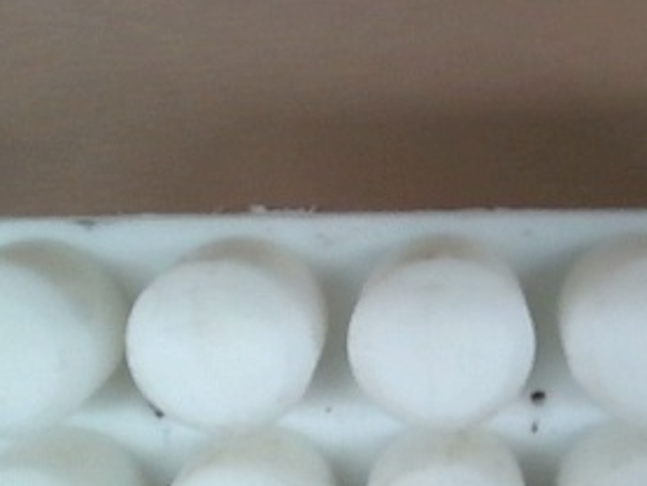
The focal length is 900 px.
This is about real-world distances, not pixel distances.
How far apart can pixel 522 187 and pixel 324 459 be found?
5.3 centimetres

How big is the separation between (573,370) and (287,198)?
0.06m

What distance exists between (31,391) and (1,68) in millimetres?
54

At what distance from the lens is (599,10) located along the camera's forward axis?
13.7 cm

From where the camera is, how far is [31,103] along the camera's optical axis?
0.15 meters

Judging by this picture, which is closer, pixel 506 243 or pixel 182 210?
pixel 506 243

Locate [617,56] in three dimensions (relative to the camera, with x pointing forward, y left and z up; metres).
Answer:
(0.138, -0.046, 0.029)

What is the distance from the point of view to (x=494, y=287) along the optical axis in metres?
0.12

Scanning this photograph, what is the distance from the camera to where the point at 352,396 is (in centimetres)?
13.6

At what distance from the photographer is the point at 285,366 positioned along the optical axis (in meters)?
0.12

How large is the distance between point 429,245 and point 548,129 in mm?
32

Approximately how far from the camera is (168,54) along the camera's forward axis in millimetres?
148

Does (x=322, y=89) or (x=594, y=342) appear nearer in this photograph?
(x=594, y=342)

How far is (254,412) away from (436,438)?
0.03 metres

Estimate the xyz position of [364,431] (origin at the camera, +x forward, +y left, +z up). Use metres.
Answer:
(0.137, -0.006, -0.029)

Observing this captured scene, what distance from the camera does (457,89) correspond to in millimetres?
142

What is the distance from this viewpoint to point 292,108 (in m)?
0.15

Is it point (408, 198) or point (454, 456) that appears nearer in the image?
point (454, 456)

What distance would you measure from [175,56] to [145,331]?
1.82 inches

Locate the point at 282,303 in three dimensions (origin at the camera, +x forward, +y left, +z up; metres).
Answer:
(0.125, 0.005, -0.008)

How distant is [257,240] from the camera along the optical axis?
13.4 cm
